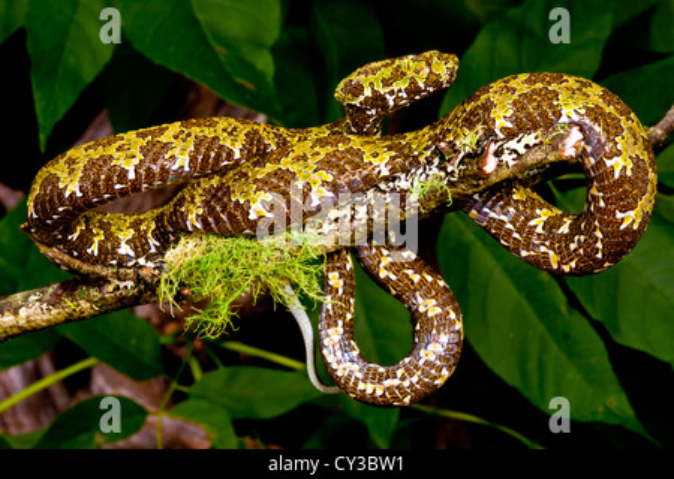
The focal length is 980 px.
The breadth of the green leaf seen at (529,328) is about 59 mm.
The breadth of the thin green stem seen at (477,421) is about 3 mm.
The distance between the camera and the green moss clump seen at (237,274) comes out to 364 mm.
